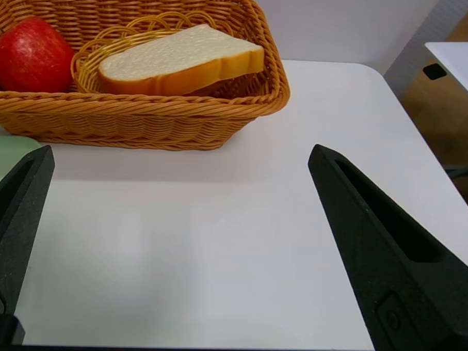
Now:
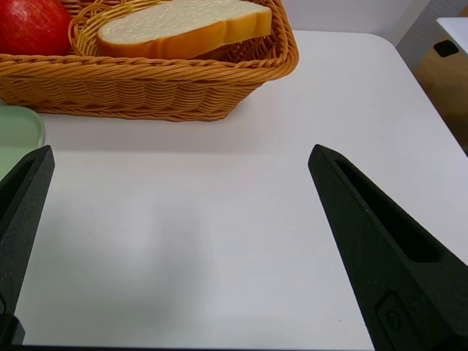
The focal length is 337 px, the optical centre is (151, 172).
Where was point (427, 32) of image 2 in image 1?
[415, 57]
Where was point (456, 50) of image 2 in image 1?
[444, 74]
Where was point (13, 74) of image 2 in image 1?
[18, 110]
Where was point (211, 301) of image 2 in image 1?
[209, 330]
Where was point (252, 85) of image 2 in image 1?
[246, 120]
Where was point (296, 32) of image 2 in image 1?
[288, 61]
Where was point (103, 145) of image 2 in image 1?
[104, 174]
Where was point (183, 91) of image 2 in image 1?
[181, 124]
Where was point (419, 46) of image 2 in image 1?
[407, 71]
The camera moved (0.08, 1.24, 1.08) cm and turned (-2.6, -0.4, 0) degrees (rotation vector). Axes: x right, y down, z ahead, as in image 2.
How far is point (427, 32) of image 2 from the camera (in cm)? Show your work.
Match in image 1: (415, 57)
Lens distortion: small
With the camera's turn undone = (415, 57) rotated by (2.6, 0.4, 0) degrees = (423, 39)
Disparity in y = 39 − 32 = 7 px, too small to triangulate
Depth ≈ 114.6 cm
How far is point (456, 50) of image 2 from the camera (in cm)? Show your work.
Match in image 1: (444, 74)
Lens distortion: small
With the camera's turn undone = (444, 74) rotated by (2.6, 0.4, 0) degrees = (452, 57)
Disparity in y = 57 − 50 = 7 px, too small to triangulate
Depth ≈ 93.1 cm
